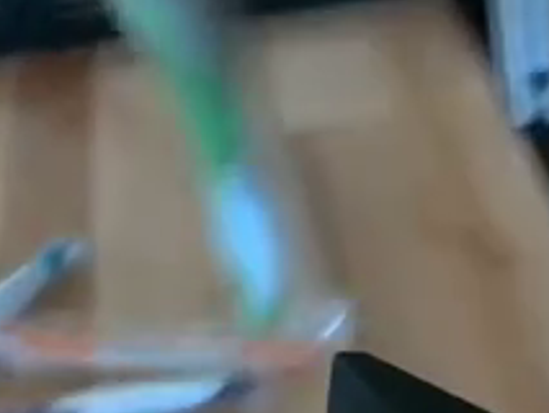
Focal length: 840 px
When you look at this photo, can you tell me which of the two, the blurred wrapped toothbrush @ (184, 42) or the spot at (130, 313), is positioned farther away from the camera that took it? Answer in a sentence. That's the spot at (130, 313).
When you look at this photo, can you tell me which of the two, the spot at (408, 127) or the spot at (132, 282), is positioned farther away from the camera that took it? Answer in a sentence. That's the spot at (408, 127).
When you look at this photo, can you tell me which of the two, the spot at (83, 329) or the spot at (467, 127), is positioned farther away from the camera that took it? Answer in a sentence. That's the spot at (467, 127).
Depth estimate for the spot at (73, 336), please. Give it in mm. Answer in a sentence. The camera is 311 mm from the spot at (73, 336).
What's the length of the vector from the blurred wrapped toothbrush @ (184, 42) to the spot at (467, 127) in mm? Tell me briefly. About 293 mm, straight-line.
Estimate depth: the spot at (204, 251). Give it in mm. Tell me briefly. Depth: 345 mm.
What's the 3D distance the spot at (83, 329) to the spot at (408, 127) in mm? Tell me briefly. Close to 171 mm.
